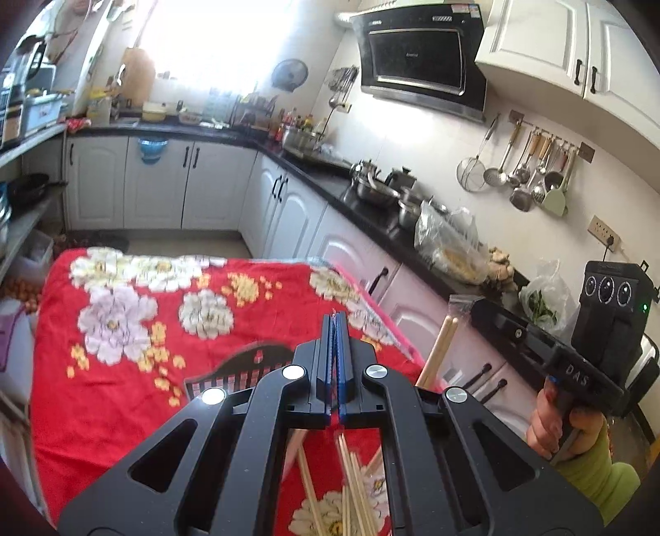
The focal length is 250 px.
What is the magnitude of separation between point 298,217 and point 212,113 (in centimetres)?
125.5

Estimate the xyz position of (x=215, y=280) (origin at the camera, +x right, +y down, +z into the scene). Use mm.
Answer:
(-241, 38, 497)

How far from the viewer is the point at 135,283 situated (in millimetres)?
388

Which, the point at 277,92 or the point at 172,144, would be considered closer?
the point at 172,144

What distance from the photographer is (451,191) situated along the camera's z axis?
1.079 meters

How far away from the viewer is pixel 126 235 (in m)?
1.240

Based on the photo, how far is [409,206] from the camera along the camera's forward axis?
0.783 meters

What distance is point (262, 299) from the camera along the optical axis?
522 mm

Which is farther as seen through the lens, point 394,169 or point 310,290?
point 394,169

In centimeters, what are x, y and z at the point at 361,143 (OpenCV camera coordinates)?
(20.7, -77.9, 152.0)

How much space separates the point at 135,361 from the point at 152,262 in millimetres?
251

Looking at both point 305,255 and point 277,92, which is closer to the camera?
point 305,255

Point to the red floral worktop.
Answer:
(123, 391)

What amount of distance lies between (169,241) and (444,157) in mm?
1681

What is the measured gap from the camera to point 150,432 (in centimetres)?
21.5

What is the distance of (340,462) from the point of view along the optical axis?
0.952 feet

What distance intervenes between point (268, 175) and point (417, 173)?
803 millimetres

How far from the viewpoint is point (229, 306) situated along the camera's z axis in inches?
18.28
